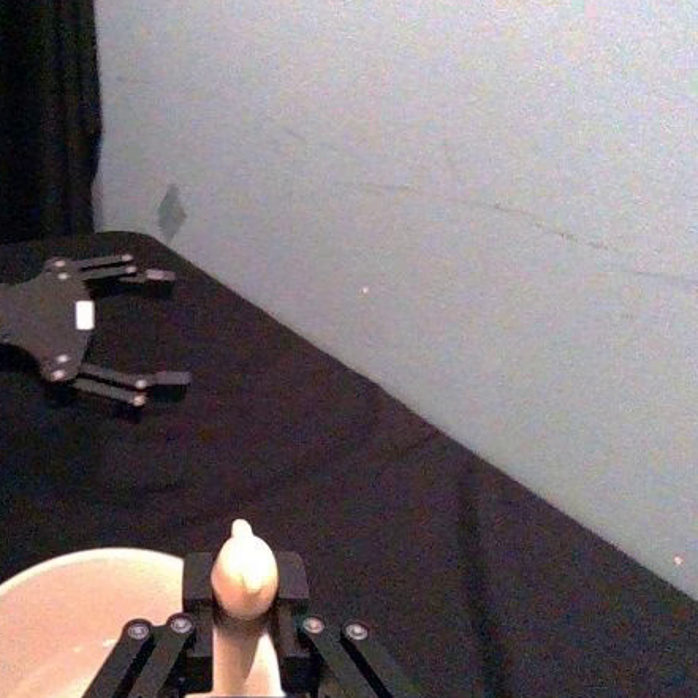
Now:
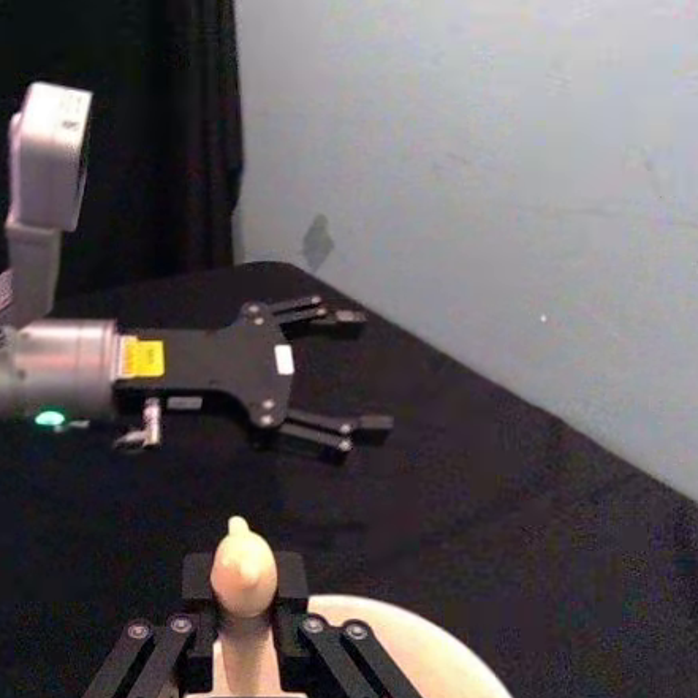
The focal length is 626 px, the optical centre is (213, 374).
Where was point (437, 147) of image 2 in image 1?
[276, 122]
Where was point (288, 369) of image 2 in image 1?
[88, 325]
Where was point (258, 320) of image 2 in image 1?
[62, 275]
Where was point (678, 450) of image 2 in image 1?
[471, 412]
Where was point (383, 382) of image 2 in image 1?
[220, 350]
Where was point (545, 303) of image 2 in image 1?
[367, 275]
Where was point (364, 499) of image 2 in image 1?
[185, 461]
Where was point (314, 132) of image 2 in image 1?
[167, 101]
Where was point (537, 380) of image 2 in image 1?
[361, 350]
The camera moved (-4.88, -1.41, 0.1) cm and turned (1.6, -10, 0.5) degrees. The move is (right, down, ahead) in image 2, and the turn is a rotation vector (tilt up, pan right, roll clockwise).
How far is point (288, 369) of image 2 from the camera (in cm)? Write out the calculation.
In image 1: (88, 325)
Lens distortion: small
With the camera's turn undone = (88, 325) rotated by (-1.6, 10, -0.5) degrees = (199, 344)
Parallax in x = 199 − 288 = -89 px
Pixels from centre = 199 − 213 = -14 px
Depth = (focal length × move right − pixels from centre × move ahead) / parallax = (626 × (-4.88) − (-14) × 0.1) / (-89) = (-3054.88 − (-1.4)) / (-89) = -3053.48 / (-89) = 34.3 cm
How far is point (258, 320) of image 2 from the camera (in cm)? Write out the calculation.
In image 1: (62, 275)
Lens distortion: small
With the camera's turn undone = (62, 275) rotated by (-1.6, 10, -0.5) degrees = (174, 296)
Parallax in x = 174 − 258 = -84 px
Pixels from centre = 174 − 213 = -39 px
Depth = (focal length × move right − pixels from centre × move ahead) / parallax = (626 × (-4.88) − (-39) × 0.1) / (-84) = (-3054.88 − (-3.9)) / (-84) = -3050.98 / (-84) = 36.3 cm
